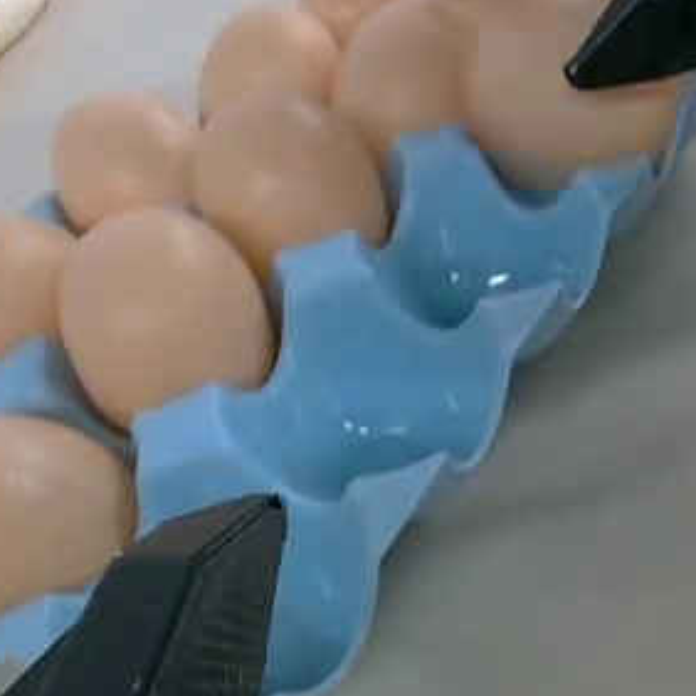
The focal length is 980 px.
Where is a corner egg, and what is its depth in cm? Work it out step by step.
Pixel: (164, 304)
Edge pixels: (66, 339), (254, 280)
Size in the image = √((254 - 66)² + (339 - 280)²) = 197 px
Physical size ≈ 3.9 cm
Depth = focal length · physical size / size in the image = 980 · 3.9 / 197 = 19.4 cm
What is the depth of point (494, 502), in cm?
20.0
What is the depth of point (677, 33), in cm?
19.3
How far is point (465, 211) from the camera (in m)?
0.216
